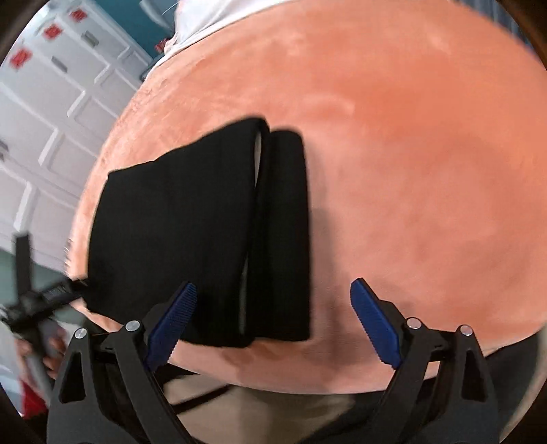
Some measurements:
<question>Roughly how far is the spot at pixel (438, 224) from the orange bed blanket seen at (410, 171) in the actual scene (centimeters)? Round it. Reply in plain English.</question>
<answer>The orange bed blanket seen at (410, 171) lies at a distance from the spot at pixel (438, 224) of about 5 cm.</answer>
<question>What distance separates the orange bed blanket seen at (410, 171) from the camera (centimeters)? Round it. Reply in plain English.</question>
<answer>Looking through the camera, the orange bed blanket seen at (410, 171) is about 15 cm away.</answer>
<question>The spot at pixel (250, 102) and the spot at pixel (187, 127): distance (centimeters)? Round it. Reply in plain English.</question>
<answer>The direct distance between the spot at pixel (250, 102) and the spot at pixel (187, 127) works out to 14 cm.</answer>
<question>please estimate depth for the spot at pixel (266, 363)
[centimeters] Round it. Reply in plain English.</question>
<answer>The camera is separated from the spot at pixel (266, 363) by 15 cm.</answer>
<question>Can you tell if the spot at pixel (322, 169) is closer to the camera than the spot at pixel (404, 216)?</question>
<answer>no</answer>
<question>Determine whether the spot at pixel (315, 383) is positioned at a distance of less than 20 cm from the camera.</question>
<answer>yes</answer>
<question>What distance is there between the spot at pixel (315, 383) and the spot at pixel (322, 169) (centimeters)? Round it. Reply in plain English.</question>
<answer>The segment joining the spot at pixel (315, 383) and the spot at pixel (322, 169) has a length of 18 cm.</answer>
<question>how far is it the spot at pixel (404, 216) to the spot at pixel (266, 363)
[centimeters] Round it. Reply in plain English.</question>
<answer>The distance of the spot at pixel (404, 216) from the spot at pixel (266, 363) is about 16 cm.</answer>
